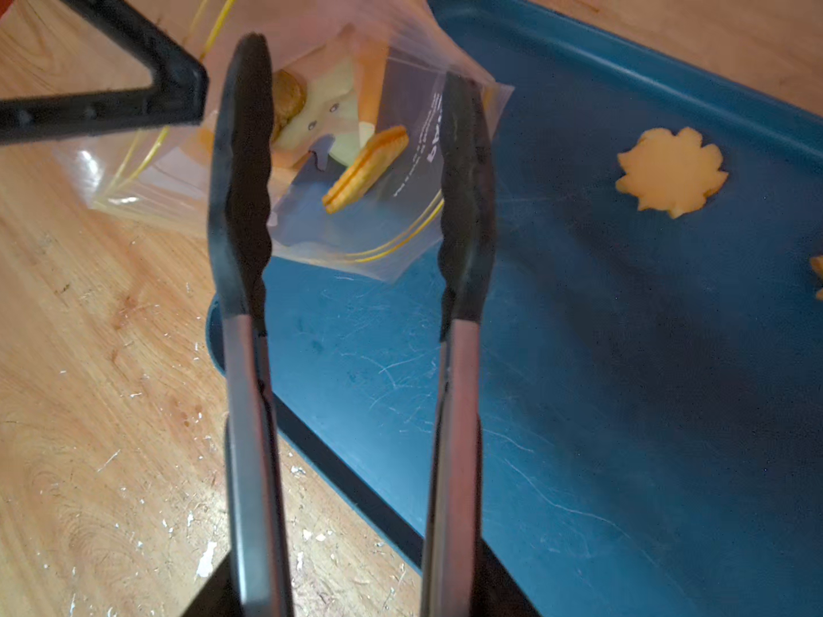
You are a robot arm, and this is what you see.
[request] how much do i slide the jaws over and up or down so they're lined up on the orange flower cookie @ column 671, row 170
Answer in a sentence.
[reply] Go 15.3 cm to the right and 7.1 cm up.
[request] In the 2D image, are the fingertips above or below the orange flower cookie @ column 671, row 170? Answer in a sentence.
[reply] In the 2D image, the fingertips are below the orange flower cookie @ column 671, row 170.
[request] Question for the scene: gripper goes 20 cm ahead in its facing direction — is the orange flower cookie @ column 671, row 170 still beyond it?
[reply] no
